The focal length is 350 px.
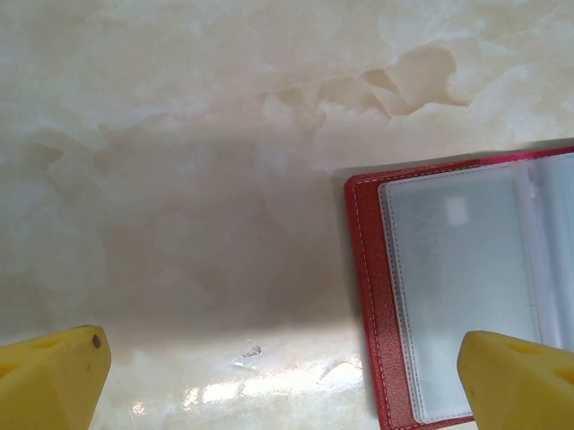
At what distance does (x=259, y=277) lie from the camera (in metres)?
0.139

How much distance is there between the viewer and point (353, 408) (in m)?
0.143

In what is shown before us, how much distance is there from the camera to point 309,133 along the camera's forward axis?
5.56 inches

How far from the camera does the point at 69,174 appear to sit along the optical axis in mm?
133

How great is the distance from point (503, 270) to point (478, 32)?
101mm

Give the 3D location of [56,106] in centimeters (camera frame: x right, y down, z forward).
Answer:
(-8.5, -4.2, 13.2)

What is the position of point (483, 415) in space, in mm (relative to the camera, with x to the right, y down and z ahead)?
(49, 48, 84)

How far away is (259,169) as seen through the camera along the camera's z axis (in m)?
0.139

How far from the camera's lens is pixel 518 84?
149 millimetres

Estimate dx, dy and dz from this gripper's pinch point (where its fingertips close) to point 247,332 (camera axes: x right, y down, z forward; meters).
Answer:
(-0.014, 0.011, 0.045)

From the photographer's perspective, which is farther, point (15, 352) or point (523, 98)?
point (523, 98)

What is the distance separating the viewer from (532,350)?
0.256 feet

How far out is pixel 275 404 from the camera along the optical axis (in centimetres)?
14.0

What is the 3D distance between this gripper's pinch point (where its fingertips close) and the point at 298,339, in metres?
0.050

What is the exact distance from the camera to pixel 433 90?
0.478 ft

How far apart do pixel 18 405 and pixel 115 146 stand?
9.5 centimetres

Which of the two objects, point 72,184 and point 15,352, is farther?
point 72,184

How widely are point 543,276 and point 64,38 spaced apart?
21.7 centimetres

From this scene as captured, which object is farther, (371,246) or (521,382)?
(371,246)

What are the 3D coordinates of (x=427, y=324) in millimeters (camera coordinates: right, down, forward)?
(60, 44, 145)

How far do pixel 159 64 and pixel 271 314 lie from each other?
10.7 cm

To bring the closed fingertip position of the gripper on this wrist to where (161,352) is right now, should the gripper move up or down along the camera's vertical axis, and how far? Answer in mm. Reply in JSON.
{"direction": "down", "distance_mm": 18}

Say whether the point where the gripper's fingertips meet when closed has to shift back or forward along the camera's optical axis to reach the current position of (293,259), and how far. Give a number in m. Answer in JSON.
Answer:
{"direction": "forward", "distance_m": 0.047}

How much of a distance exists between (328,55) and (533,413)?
0.428 ft

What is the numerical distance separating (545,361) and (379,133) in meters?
0.097
